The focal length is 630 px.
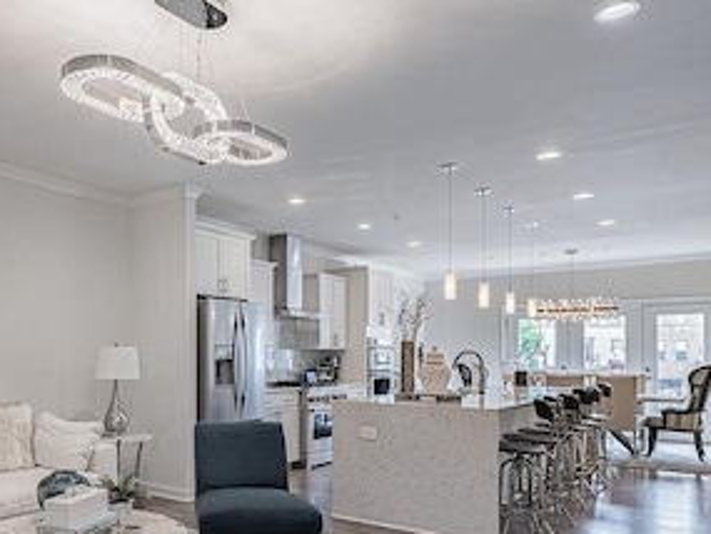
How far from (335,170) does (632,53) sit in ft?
7.37

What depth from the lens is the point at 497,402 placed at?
511 centimetres

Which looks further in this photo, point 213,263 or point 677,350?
point 677,350

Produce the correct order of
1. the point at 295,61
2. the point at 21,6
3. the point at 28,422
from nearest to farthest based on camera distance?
the point at 21,6 → the point at 295,61 → the point at 28,422

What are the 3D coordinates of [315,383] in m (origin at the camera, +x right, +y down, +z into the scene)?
(-0.56, 1.51, 8.16)

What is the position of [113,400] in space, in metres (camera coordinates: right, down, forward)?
(-2.00, 1.10, 4.87)

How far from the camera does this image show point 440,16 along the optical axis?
3101 mm

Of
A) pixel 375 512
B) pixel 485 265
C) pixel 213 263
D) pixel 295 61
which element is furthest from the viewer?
pixel 485 265

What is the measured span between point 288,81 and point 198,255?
2.76 m

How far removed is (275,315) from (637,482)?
4.17 m

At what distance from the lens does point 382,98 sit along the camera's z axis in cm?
398

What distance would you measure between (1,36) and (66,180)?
2445mm

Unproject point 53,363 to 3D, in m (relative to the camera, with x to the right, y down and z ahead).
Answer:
(-2.53, 0.79, 4.85)

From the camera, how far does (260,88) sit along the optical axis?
3.69m

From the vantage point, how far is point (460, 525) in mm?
4580

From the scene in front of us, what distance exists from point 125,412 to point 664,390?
29.0 feet

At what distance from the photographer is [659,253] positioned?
35.3 ft

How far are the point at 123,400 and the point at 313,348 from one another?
3350 millimetres

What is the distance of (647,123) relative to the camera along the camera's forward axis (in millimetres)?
4797

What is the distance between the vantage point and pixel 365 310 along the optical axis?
9.11m

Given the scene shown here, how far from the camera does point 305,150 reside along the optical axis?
4830 millimetres

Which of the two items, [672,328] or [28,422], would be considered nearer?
[28,422]

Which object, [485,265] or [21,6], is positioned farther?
[485,265]
